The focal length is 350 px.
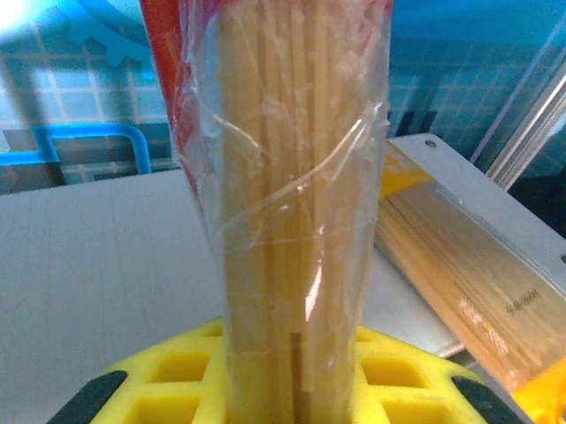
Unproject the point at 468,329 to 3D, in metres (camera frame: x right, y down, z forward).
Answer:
(0.102, 0.065, 0.187)

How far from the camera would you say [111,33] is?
34.1cm

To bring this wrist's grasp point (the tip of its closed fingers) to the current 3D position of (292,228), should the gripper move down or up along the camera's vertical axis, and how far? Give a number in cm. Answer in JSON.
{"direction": "up", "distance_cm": 3.2}

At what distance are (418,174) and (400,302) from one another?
4.01 inches

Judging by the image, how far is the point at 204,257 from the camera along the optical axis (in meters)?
0.218

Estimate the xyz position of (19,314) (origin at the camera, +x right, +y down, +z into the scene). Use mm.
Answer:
(-137, 54, 177)

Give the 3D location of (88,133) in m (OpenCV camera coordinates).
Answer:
(-0.230, -0.092, 0.404)

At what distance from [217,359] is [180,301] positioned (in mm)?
136

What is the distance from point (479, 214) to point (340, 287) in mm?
277

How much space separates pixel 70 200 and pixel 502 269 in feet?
0.932

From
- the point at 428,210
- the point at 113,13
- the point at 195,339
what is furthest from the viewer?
the point at 113,13

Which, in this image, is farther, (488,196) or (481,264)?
(488,196)

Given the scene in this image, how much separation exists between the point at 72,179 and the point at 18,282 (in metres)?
0.288

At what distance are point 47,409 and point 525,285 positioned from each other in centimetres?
25.2

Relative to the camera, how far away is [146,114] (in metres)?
0.410

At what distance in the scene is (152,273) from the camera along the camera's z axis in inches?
8.07

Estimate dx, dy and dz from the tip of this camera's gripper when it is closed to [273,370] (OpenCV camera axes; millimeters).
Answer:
(-3, -10, -41)

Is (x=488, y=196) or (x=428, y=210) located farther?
(x=488, y=196)

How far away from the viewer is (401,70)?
1.553ft

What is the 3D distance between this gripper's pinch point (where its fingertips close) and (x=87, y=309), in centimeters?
14.1

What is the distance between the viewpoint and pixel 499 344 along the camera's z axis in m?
0.177

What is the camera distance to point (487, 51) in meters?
0.491

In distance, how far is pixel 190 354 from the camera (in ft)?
0.230

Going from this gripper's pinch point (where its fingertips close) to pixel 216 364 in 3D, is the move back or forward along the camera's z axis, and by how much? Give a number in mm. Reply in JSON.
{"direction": "back", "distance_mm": 26}

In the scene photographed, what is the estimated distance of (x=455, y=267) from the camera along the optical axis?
0.667ft

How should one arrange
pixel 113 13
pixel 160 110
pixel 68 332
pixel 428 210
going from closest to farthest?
1. pixel 68 332
2. pixel 428 210
3. pixel 113 13
4. pixel 160 110

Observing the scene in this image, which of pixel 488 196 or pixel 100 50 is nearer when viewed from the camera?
pixel 488 196
